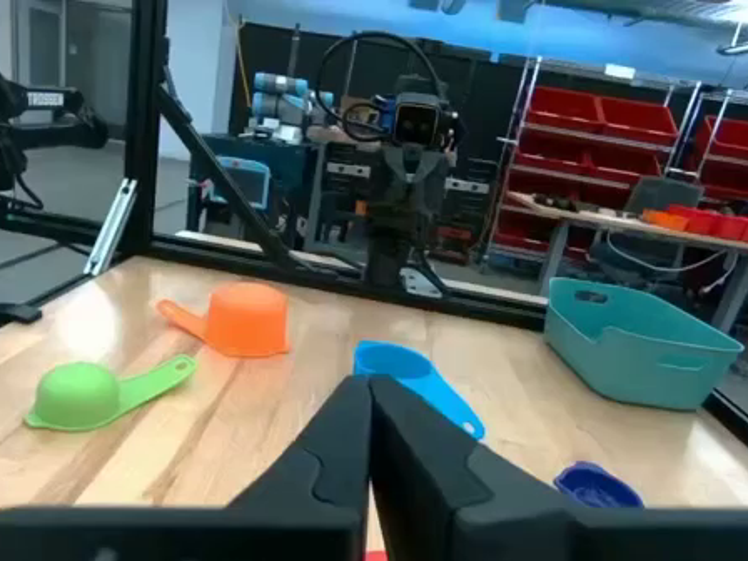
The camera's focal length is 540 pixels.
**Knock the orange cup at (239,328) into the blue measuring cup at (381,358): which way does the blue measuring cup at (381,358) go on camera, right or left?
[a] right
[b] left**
a

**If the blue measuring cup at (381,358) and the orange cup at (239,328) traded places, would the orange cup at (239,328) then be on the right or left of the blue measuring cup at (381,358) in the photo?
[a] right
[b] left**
a

